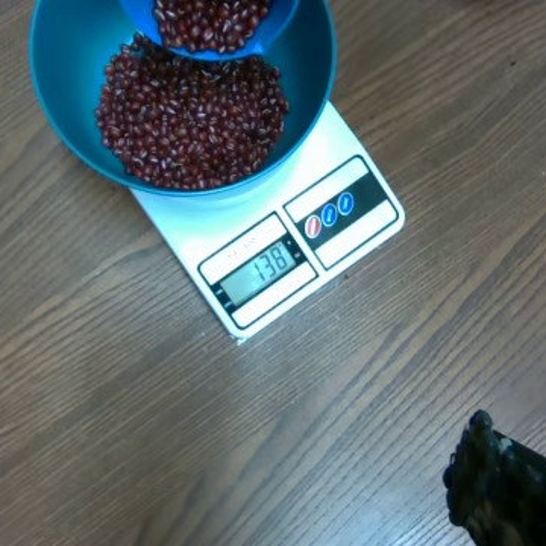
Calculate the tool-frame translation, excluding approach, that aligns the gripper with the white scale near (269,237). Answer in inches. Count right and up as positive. (1, -2)
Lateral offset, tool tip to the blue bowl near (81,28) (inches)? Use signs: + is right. -4
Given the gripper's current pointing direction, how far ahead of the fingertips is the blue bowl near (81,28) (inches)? 11
